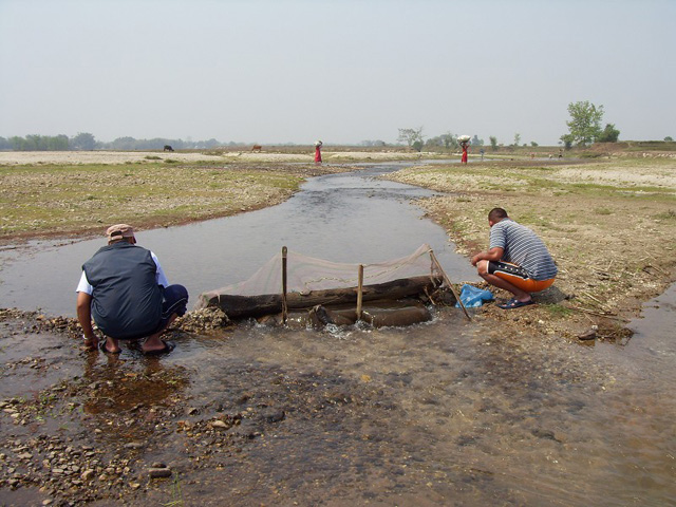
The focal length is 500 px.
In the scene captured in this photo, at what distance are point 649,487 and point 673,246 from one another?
1125 cm

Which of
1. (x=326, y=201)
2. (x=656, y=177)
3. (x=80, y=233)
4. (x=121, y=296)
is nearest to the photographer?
(x=121, y=296)

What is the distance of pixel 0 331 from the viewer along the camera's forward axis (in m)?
7.89

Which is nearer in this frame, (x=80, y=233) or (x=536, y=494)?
(x=536, y=494)

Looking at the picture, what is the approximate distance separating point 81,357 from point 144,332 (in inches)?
39.7

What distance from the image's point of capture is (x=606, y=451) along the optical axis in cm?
492

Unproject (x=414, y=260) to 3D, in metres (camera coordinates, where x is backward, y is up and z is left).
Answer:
(-9.59, -0.13, -1.46)

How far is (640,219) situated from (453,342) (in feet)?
44.1

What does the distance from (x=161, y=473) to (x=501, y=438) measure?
3.27 metres

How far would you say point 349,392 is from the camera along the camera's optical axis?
6094 millimetres

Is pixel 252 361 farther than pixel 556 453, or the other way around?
pixel 252 361

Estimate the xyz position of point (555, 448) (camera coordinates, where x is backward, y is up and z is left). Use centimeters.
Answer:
(-496, -192, -214)

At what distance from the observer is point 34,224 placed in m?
16.9

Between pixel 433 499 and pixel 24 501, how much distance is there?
3.30 metres

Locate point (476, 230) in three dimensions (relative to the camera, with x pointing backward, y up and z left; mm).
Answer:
(-16297, 734, -4488)

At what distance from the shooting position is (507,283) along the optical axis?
8.95 meters

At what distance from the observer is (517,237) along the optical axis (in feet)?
28.8

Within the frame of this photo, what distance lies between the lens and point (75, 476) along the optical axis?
4.34m

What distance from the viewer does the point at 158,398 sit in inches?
231

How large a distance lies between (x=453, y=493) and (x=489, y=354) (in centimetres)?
332

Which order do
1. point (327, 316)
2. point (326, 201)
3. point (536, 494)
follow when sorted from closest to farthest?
point (536, 494), point (327, 316), point (326, 201)

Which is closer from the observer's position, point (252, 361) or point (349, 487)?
point (349, 487)

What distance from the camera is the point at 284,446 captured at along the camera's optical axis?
496 cm
